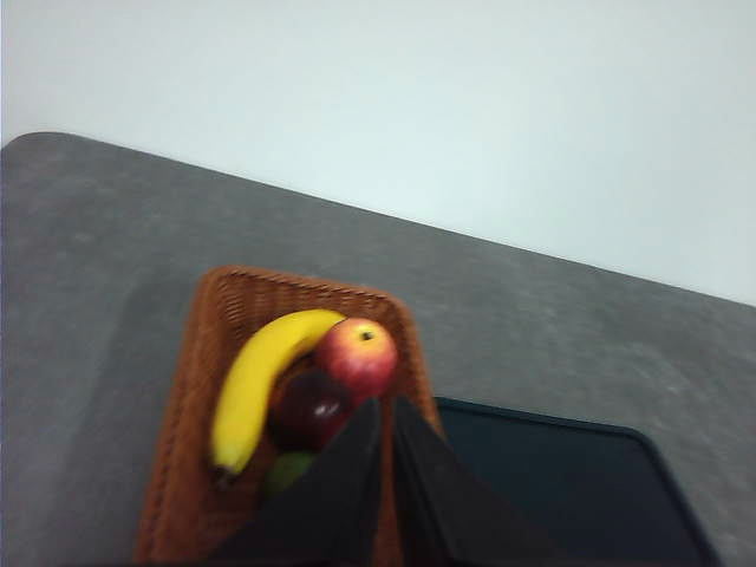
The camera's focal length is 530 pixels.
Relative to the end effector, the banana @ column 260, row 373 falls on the left.
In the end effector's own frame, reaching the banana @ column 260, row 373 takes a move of 9.8 cm to the left, 13.7 cm down and 25.5 cm forward.
